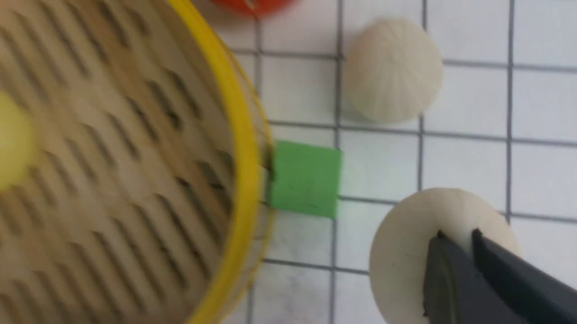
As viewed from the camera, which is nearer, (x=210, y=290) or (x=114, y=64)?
(x=210, y=290)

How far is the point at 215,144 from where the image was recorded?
0.216 meters

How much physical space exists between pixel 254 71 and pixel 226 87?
73mm

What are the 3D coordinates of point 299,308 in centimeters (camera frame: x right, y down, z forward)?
(0.1, 8.3, 24.3)

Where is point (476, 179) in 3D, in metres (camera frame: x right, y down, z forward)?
(0.103, 0.006, 0.235)

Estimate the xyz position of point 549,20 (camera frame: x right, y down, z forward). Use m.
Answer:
(0.145, -0.086, 0.235)

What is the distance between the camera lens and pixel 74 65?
23.9 centimetres

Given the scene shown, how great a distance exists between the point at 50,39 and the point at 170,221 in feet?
0.427

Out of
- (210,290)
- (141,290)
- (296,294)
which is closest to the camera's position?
(210,290)

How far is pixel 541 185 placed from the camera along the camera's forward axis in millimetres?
231

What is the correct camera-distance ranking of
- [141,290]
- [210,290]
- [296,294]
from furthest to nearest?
[296,294], [141,290], [210,290]

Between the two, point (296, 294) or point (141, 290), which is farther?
point (296, 294)

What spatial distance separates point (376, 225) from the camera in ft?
0.788

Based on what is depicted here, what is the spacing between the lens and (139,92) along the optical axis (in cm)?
23.2

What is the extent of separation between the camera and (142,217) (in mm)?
224

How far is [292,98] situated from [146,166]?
9.3cm

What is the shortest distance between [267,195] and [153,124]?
76 mm

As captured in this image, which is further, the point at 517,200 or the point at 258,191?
the point at 517,200

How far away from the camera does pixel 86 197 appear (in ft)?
0.743

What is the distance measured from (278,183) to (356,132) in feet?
0.204

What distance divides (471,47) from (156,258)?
214 millimetres

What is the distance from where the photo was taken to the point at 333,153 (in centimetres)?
21.4

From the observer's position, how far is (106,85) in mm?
236
